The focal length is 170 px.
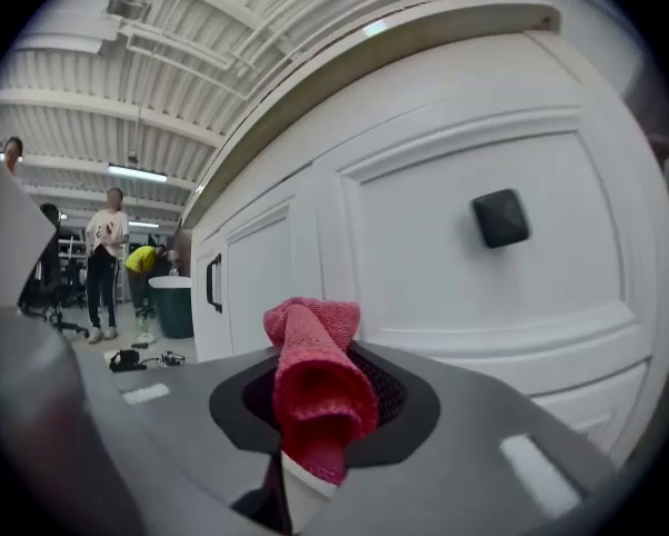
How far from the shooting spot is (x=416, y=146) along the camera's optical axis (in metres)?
0.115

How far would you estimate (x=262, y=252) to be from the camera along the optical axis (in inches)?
9.30

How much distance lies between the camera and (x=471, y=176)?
95mm

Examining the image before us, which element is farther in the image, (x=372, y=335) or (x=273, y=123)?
(x=273, y=123)

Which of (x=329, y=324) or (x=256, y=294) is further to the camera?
(x=256, y=294)

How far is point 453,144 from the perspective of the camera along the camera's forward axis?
3.89 inches

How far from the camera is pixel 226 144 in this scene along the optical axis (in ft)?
0.811

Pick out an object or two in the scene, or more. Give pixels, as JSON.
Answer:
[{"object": "high ribbed ceiling", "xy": [145, 47]}, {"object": "people", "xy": [109, 259]}, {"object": "dark green bin", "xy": [179, 303]}]

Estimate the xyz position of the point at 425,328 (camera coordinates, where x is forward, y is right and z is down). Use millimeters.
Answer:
(119, 71, 48)

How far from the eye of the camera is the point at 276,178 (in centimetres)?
21.9

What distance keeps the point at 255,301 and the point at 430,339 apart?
241 millimetres

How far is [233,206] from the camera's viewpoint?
0.301m

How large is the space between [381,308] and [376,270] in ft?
0.107

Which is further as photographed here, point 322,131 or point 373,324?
point 322,131

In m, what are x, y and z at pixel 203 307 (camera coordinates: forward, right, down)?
(0.424, -0.389, 0.122)

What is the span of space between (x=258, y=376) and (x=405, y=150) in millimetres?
186

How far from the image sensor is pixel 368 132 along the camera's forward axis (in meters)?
0.137

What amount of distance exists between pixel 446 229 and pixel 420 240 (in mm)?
21
